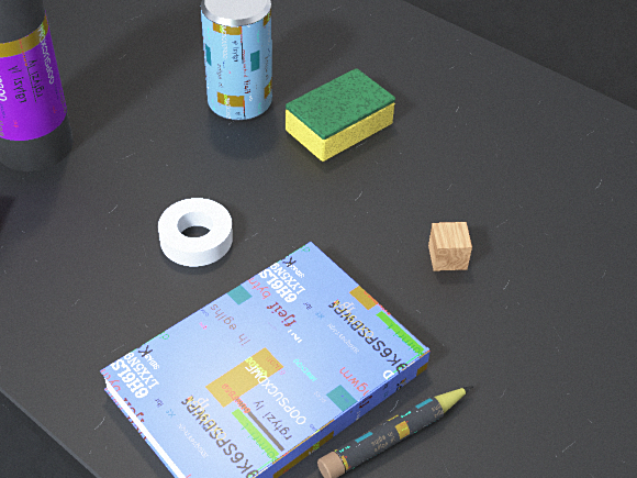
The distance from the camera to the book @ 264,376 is 73.7 cm.
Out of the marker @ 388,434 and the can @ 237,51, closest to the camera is the marker.
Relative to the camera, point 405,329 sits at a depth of 77.1 cm.
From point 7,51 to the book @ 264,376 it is 35.4 cm.
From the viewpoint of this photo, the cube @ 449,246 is 82.6 cm away.
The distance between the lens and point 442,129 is 96.9 cm.
